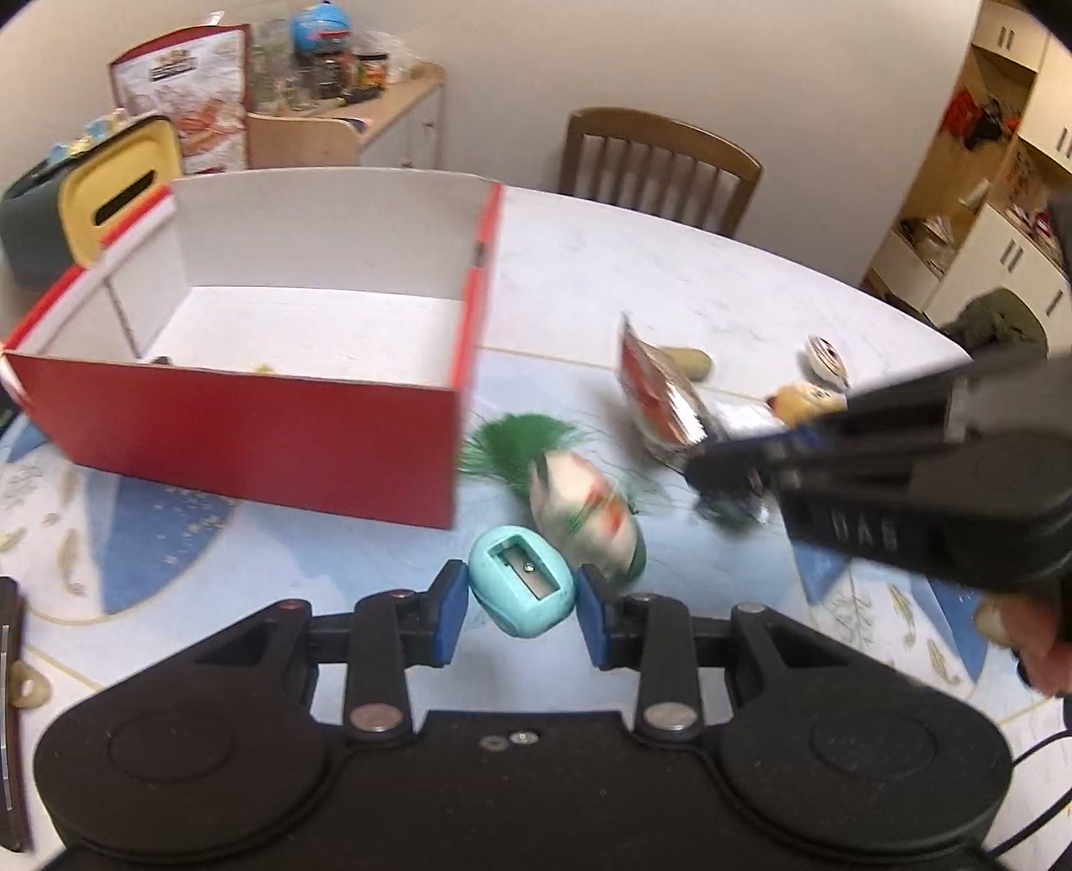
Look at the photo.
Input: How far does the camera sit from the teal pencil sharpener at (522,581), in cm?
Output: 15.1
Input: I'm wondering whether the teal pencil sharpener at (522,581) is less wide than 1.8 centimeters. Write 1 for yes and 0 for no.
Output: 0
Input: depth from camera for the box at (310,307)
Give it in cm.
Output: 36.5
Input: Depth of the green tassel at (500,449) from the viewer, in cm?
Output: 31.0
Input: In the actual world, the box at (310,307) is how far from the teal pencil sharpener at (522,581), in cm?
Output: 31.8
